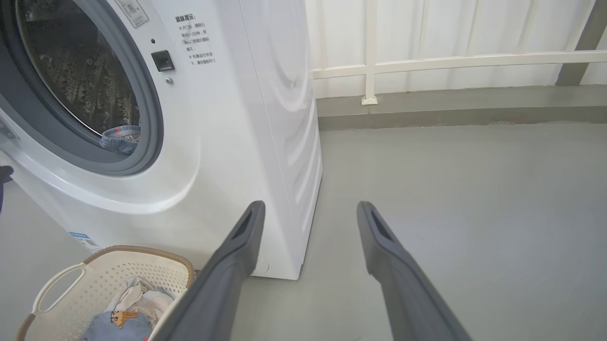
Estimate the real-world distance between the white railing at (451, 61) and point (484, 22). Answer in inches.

Roughly 6.7 in

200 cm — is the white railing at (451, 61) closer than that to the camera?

Yes

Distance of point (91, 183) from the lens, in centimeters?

Roughly 43.0 cm

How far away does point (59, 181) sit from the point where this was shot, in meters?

Roughly 0.432 m

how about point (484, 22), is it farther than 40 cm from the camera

Yes

